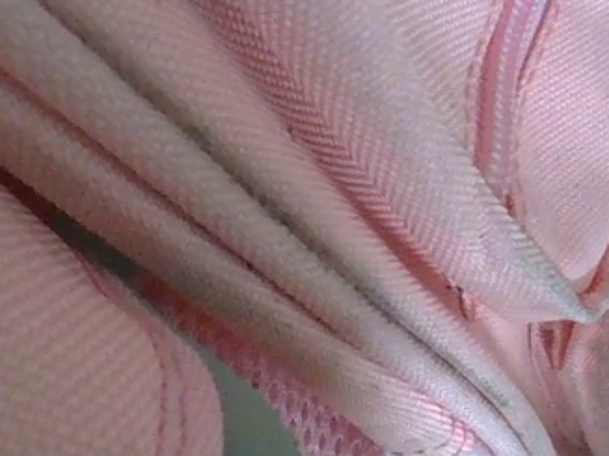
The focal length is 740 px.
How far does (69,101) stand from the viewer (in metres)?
0.069

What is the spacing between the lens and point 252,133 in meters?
0.082

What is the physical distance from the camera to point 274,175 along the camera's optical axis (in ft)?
0.278

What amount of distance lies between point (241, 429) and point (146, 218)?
0.090ft

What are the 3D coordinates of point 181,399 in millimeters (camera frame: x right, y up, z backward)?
(-10, -14, -58)

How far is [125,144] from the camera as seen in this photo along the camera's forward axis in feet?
0.240

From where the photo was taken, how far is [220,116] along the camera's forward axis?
79 mm

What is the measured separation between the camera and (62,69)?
0.067m

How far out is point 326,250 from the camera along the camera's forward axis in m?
0.092

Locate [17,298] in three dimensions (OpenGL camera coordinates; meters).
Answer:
(-0.021, -0.005, -0.053)

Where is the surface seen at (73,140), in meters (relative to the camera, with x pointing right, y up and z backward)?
(-0.022, 0.008, -0.071)

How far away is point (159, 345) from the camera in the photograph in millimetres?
62

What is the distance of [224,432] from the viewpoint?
0.059 m
